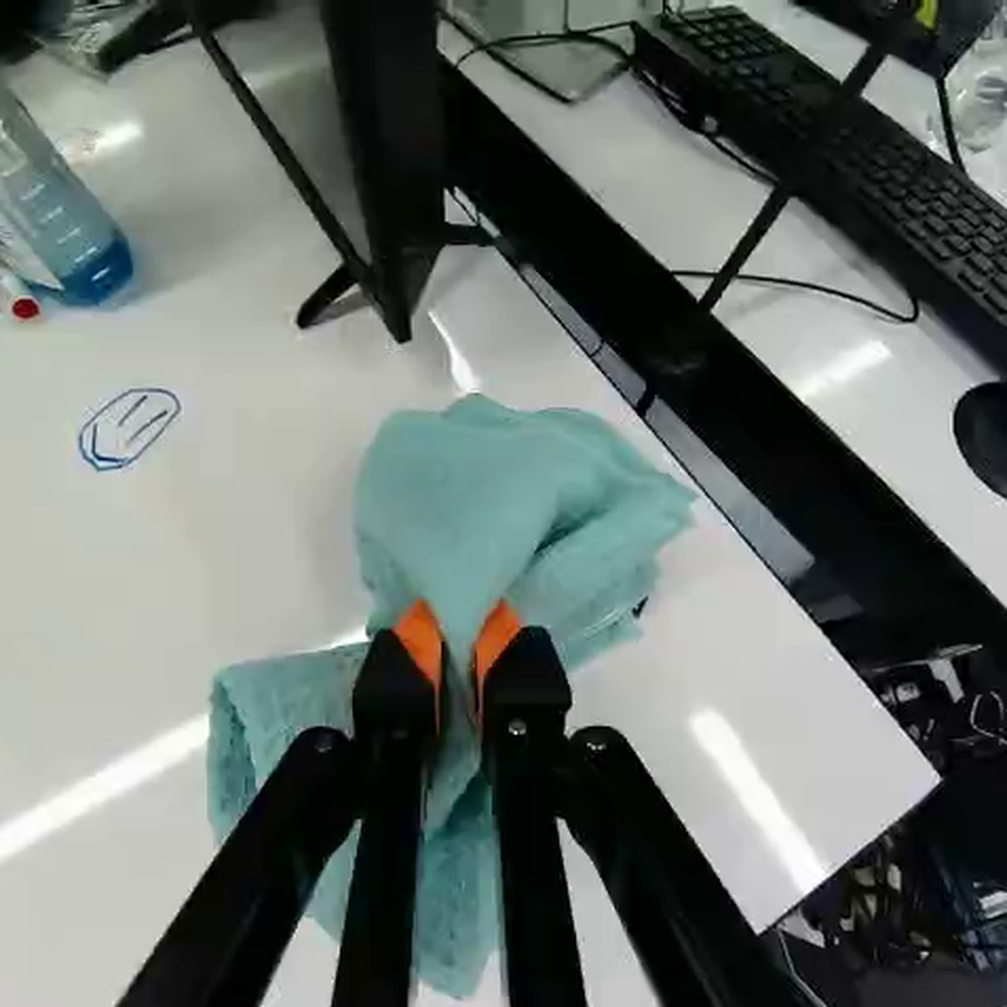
Guess how far the small blue drawing is from the lens. Report lengths in inches. Just the number.

12.9

Give me the longest visible dimension of the small blue drawing. Report lengths in inches. Just the number.

2.6

